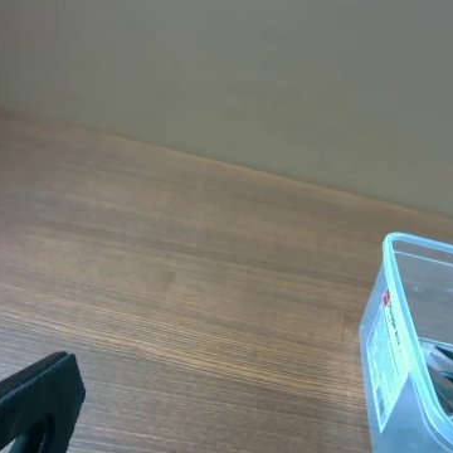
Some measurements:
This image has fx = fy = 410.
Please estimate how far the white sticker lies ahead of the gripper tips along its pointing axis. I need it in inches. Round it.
5
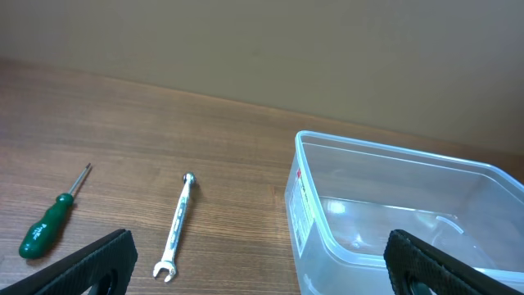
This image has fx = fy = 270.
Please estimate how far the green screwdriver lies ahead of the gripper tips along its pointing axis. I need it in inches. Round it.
4
